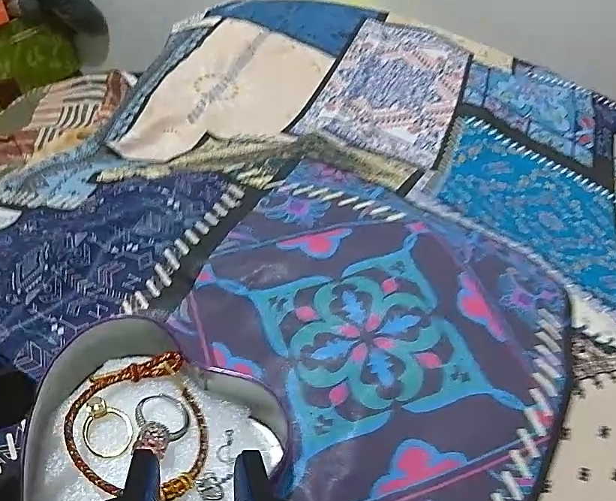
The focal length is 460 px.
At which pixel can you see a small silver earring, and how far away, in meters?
(214, 487), 0.134 meters

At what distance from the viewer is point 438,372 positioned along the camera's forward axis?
193 millimetres

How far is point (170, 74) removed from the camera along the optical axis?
524mm

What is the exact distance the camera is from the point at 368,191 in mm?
297

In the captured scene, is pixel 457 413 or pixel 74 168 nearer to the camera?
pixel 457 413

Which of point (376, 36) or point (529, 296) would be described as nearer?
point (529, 296)

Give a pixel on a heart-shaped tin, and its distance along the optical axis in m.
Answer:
[46, 447], 0.130 m

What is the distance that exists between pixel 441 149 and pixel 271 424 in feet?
1.378

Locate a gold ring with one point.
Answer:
(104, 432)

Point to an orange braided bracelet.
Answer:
(83, 468)

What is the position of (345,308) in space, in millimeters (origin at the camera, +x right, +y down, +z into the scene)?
(18, 26, 216)

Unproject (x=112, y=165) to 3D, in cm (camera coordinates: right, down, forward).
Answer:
(-18.0, -8.7, 40.9)

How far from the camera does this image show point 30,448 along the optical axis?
0.409ft

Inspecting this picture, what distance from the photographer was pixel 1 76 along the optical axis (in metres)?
1.164

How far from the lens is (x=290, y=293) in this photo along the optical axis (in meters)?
0.224

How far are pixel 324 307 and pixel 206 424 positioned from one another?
8.2 cm

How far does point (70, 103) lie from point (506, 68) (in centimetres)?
84.6

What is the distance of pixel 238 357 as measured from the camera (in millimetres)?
202

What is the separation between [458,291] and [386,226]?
0.184 ft

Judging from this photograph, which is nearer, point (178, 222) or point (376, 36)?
point (178, 222)

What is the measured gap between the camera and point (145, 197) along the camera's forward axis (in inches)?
10.76
